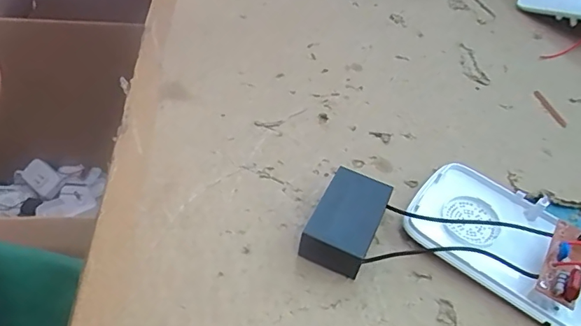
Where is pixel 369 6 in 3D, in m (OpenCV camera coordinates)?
(0.064, -0.126, 0.392)

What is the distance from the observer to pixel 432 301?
217 millimetres

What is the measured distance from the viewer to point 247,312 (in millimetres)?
206

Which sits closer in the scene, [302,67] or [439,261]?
[439,261]

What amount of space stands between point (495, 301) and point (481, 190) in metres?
0.059

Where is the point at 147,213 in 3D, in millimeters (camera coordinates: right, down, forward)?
(-69, 24, 235)

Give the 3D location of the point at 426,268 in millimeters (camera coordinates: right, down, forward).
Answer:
(64, 49, 228)

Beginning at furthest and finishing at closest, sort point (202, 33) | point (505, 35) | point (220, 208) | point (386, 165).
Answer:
point (505, 35)
point (202, 33)
point (386, 165)
point (220, 208)

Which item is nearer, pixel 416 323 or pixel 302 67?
pixel 416 323

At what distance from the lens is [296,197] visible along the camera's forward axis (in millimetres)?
252

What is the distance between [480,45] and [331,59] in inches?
4.84

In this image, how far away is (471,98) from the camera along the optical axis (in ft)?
1.069

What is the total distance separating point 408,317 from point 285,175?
95mm

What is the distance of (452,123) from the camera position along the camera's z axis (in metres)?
0.306

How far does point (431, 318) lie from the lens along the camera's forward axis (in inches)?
8.32

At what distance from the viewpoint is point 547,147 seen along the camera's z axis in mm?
293

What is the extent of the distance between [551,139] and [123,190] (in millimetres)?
251

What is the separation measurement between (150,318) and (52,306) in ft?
0.659

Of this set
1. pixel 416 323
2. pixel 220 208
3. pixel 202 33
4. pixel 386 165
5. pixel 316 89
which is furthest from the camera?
pixel 202 33

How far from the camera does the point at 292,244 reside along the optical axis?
231mm

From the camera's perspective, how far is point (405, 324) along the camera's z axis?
0.208 meters

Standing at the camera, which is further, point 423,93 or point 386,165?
point 423,93

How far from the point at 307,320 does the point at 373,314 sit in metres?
0.029
